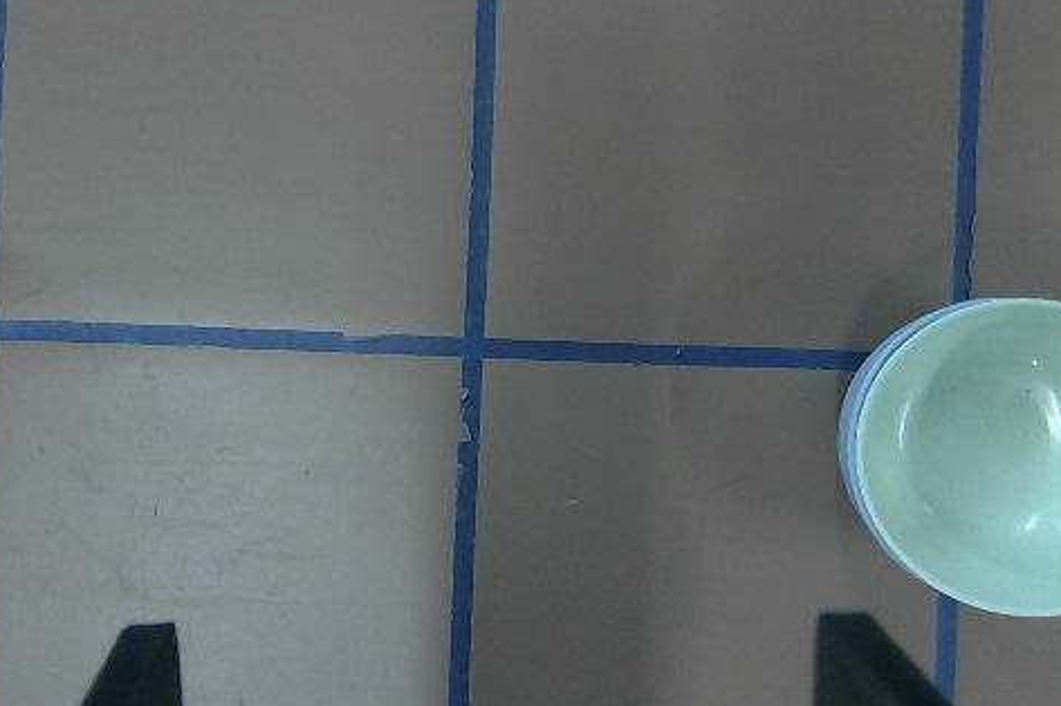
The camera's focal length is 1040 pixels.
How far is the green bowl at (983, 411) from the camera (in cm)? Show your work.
True size: about 13.3 cm
Edges: (981, 301), (981, 606)
Apparent size = 606 - 301 = 305 px
Distance = focal length * true size / apparent size = 1040 * 13.3 / 305 = 45.4 cm
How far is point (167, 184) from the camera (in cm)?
51.5
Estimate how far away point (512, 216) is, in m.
0.516
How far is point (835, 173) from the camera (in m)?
0.517
